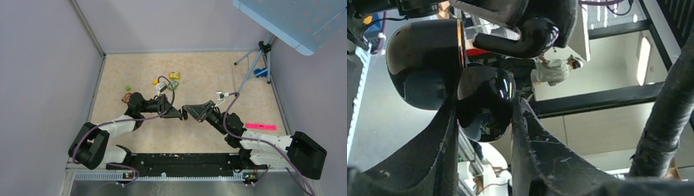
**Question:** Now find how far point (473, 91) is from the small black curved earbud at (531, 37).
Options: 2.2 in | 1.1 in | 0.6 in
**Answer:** 1.1 in

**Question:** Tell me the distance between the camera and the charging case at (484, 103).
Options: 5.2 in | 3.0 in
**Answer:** 5.2 in

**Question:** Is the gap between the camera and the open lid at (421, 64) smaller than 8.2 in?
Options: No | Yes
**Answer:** Yes

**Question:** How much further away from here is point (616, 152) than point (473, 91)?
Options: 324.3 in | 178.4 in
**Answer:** 178.4 in

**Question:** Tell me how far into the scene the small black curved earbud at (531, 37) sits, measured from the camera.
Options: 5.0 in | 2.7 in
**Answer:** 5.0 in

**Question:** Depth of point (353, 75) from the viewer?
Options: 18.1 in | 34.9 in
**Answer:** 18.1 in

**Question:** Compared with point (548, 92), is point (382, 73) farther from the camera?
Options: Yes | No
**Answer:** No

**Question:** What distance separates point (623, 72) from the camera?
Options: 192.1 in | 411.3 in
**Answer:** 192.1 in

